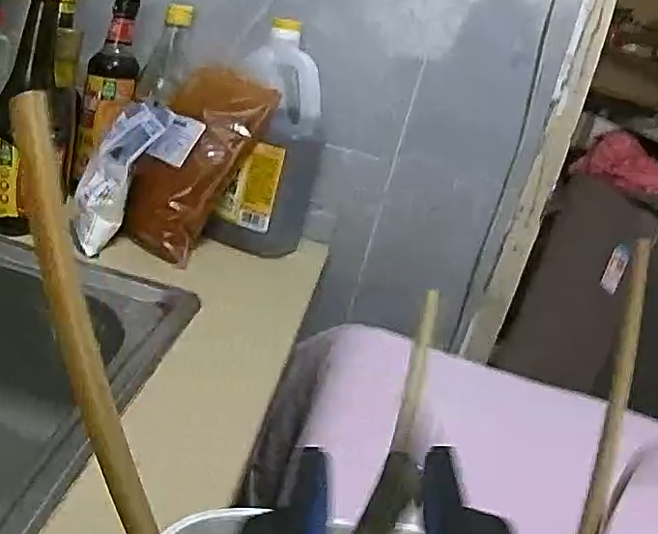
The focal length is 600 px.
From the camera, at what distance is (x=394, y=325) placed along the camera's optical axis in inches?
29.96

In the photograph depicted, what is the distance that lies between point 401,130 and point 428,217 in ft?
0.36

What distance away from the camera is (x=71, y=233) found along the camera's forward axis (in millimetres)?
562

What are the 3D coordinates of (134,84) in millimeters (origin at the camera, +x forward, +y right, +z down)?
(645, -227, -215)

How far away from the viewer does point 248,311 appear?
0.52 meters

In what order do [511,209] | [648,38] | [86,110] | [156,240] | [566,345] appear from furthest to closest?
[648,38], [566,345], [511,209], [86,110], [156,240]

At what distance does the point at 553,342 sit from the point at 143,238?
1.09m

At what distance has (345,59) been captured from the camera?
2.146 ft

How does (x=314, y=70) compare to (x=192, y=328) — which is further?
(x=314, y=70)

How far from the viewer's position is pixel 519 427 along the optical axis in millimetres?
438

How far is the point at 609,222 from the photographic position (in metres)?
1.22

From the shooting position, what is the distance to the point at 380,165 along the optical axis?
69.3cm

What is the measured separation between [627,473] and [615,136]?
152.4 centimetres

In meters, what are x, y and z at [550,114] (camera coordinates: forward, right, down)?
(0.653, 0.258, -0.185)

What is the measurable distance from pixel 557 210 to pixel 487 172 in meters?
0.92

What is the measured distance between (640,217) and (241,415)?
40.38 inches

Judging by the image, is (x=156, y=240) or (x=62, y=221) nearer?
(x=62, y=221)

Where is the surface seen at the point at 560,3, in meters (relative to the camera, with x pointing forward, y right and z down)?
(0.604, 0.262, -0.312)

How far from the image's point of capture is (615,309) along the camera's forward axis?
3.670 feet

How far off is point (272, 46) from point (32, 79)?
0.25 metres

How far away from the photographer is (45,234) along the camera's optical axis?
116 mm

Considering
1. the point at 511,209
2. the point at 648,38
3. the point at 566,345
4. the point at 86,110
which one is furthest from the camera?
the point at 648,38

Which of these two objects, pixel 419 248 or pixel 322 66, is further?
pixel 419 248
